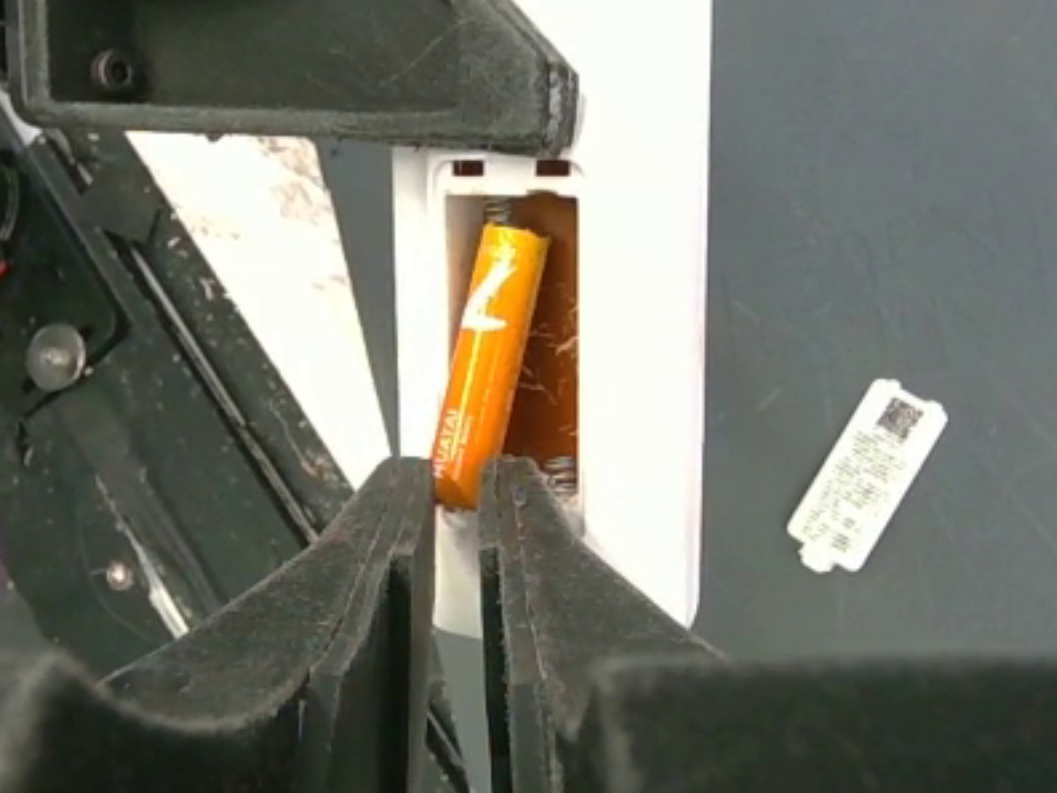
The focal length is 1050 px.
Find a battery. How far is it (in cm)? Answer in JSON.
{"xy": [497, 321], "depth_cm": 14.9}
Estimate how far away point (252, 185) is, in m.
0.447
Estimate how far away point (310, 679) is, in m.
0.073
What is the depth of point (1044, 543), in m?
0.303
